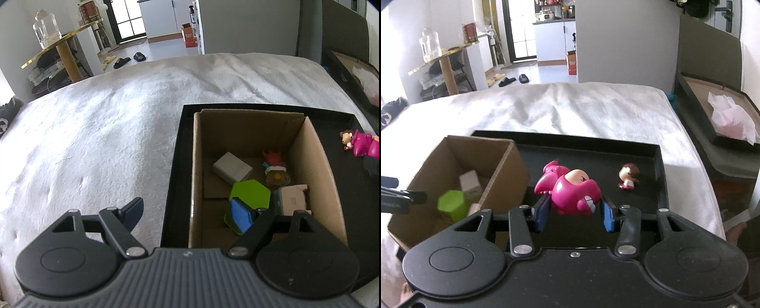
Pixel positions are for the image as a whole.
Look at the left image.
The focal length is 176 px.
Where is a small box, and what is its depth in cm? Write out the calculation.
Position in the image: (232, 168)
Edges: (224, 180), (239, 158)
Size in pixels = sqrt((239 - 224)^2 + (180 - 158)^2) = 27 px
Actual size: about 3.8 cm
Depth = focal length * actual size / size in pixels = 176 * 3.8 / 27 = 24.8 cm
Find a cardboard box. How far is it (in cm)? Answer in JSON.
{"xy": [315, 151], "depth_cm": 17.4}
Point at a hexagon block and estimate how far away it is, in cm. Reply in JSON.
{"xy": [250, 194], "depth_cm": 18.6}
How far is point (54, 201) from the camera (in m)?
0.279
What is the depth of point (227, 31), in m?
1.206
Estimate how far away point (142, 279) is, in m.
0.044
